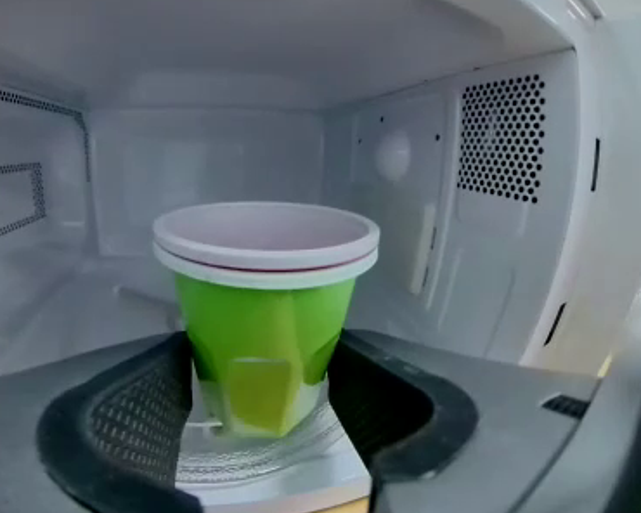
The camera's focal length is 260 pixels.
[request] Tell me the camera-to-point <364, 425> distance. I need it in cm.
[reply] 8.4 centimeters
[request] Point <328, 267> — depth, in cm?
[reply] 6.5 centimeters
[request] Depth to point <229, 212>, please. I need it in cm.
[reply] 9.9 centimeters
